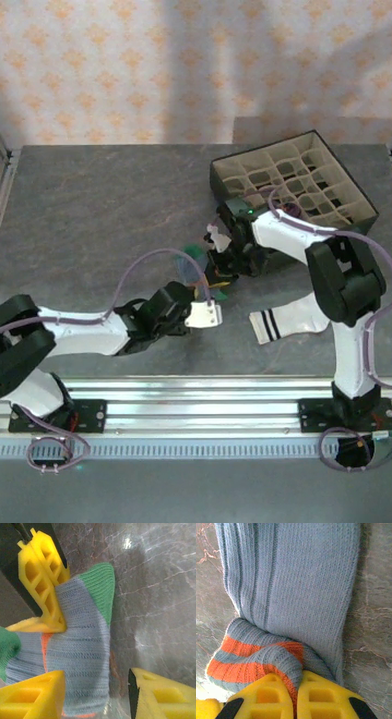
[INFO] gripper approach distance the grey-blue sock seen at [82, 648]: 2 cm
